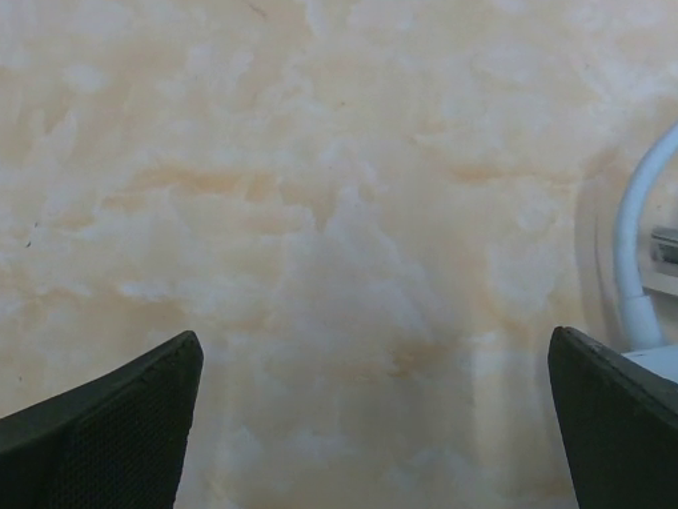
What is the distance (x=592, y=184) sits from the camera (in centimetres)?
20.8

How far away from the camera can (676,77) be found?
22.4 centimetres

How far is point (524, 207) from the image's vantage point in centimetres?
20.5

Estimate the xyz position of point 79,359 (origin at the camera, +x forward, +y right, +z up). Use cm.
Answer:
(19.2, -8.4, -3.4)

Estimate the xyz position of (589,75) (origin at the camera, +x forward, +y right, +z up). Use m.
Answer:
(0.226, 0.101, 0.072)

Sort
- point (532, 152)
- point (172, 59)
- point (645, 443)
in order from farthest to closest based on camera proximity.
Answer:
point (172, 59), point (532, 152), point (645, 443)

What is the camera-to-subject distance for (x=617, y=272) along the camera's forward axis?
18.4 centimetres

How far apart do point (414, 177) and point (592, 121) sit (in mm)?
74

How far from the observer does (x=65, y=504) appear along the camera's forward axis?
8.5 centimetres

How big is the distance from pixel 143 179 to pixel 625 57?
0.196 m

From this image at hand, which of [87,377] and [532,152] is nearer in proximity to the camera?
[87,377]

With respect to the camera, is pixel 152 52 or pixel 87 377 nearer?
pixel 87 377

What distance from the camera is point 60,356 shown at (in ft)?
0.632

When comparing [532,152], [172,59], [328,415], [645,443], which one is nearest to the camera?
[645,443]

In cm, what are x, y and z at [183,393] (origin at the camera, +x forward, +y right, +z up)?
(13.6, -3.6, -3.2)

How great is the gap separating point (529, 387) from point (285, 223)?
0.100 meters

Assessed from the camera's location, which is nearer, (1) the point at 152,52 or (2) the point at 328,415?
(2) the point at 328,415

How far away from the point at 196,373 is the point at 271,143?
10.2cm

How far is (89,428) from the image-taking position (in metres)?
0.092

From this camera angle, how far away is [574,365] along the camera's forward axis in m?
0.126

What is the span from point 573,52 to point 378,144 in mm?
91

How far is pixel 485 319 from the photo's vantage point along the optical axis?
191 mm

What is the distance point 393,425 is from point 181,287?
85mm
